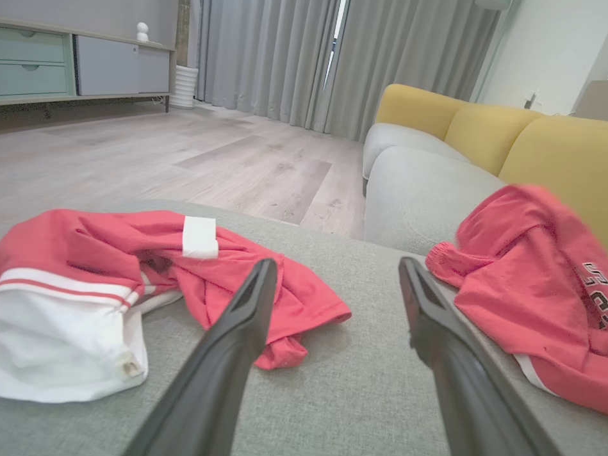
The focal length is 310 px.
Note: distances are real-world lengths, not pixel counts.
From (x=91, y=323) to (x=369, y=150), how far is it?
6.094ft

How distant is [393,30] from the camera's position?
3.080m

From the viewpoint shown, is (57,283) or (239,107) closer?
(57,283)

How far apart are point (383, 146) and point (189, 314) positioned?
1.581 metres

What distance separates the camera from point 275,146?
7.996 feet

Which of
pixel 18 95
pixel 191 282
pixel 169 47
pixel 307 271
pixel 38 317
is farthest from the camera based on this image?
pixel 169 47

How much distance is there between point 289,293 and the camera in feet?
0.805

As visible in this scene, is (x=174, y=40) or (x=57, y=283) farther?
(x=174, y=40)

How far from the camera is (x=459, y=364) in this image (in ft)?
0.223

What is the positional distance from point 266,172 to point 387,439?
1742 mm

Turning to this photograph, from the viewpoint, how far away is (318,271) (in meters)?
0.320

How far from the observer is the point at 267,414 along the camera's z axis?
0.177 metres

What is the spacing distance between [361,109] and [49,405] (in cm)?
360.6

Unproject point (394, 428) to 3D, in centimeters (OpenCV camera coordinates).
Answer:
(5.4, 12.1, 17.8)

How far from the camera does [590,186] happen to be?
856mm

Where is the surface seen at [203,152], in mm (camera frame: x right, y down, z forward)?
(-587, -442, 1929)

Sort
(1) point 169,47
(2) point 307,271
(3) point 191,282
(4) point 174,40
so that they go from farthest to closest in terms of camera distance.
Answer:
(4) point 174,40 → (1) point 169,47 → (2) point 307,271 → (3) point 191,282

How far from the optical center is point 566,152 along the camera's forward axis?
3.347ft

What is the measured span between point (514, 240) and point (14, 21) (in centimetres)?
208.2

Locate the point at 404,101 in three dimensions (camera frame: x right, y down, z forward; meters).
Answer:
(0.824, -1.038, 2.535)

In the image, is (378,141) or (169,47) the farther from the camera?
(169,47)

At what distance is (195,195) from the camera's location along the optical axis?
1.344 m

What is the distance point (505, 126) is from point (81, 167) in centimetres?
197.0
